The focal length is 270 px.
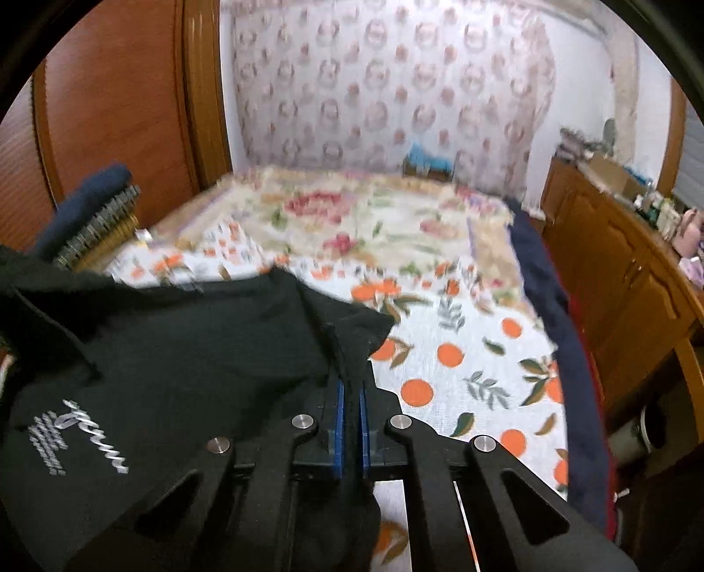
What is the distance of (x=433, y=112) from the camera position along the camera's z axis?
54.40 inches

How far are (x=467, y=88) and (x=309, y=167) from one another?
124.7 centimetres

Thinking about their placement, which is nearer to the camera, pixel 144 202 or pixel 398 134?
pixel 144 202

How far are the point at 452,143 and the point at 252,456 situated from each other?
1877 millimetres

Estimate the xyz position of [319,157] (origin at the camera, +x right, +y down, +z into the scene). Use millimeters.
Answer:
(-255, -1021, 1779)

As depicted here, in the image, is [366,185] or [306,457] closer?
[306,457]

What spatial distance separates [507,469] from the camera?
0.053 metres

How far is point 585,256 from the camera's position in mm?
1023

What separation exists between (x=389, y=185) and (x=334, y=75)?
3.395 feet

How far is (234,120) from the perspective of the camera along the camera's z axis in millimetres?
1539

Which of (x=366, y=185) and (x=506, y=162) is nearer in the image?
(x=366, y=185)

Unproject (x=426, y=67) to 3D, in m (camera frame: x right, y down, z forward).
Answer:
(0.438, -1.419, 1.193)

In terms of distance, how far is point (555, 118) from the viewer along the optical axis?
1113 millimetres

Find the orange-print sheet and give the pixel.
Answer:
[462,361]

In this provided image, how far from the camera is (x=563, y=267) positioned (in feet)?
4.051

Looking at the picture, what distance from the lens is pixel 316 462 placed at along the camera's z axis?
0.205 ft

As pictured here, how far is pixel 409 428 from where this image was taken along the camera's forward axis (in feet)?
0.240

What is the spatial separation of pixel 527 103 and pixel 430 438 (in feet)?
6.438
